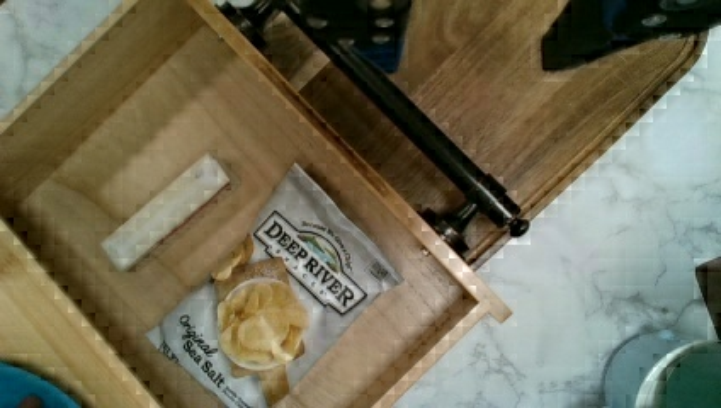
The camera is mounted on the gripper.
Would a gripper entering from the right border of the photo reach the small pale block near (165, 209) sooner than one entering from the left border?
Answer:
no
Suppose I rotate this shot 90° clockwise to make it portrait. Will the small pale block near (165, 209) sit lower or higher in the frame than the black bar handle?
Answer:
higher
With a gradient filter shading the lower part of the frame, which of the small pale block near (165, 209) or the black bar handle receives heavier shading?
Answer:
the small pale block
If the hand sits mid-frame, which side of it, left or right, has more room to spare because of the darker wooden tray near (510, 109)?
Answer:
left
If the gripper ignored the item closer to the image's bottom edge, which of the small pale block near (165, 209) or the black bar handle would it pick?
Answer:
the black bar handle
